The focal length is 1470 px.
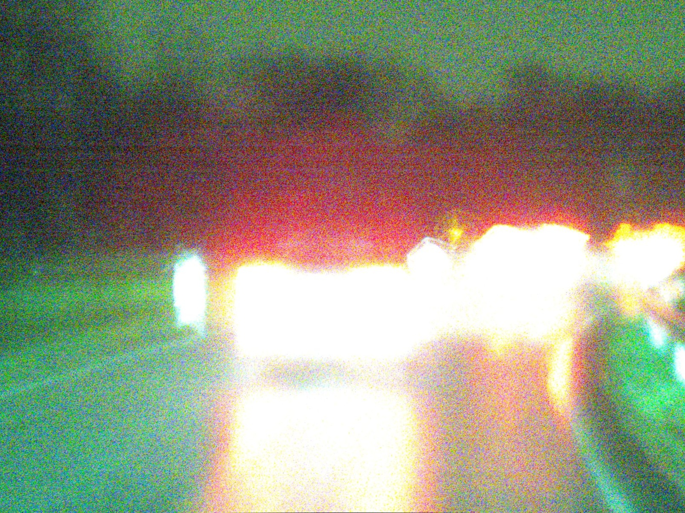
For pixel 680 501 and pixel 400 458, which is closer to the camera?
pixel 680 501

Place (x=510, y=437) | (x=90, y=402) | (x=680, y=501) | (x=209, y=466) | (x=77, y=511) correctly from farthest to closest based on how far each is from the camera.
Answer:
(x=90, y=402) > (x=510, y=437) > (x=209, y=466) > (x=680, y=501) > (x=77, y=511)

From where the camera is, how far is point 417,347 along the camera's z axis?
14.1 meters

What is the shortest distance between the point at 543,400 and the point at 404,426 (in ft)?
6.97

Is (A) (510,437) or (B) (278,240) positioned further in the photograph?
(B) (278,240)

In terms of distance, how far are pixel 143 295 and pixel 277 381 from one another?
893 inches

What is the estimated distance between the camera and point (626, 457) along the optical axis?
1027cm

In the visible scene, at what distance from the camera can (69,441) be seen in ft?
34.8

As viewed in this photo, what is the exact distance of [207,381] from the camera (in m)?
14.5

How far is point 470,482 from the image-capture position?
30.3 ft

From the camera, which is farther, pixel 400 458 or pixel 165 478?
pixel 400 458

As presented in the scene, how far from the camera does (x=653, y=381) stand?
14299 millimetres

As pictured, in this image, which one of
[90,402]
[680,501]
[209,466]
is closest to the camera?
[680,501]

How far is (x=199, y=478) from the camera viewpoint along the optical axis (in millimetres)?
8836

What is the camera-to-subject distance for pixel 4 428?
36.3 ft

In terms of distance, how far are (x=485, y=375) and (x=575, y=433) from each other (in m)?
4.86

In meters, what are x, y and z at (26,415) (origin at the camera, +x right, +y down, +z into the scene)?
(-2.55, 1.28, 11.86)

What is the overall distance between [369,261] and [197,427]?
3.53 metres

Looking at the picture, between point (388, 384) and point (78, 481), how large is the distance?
5.89 metres

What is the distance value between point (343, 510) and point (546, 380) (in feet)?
25.2

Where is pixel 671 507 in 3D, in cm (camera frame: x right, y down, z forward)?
(190, 145, 851)

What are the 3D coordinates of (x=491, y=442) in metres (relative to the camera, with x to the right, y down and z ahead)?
(1.10, 1.36, 10.82)

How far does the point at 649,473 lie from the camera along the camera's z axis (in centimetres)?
953
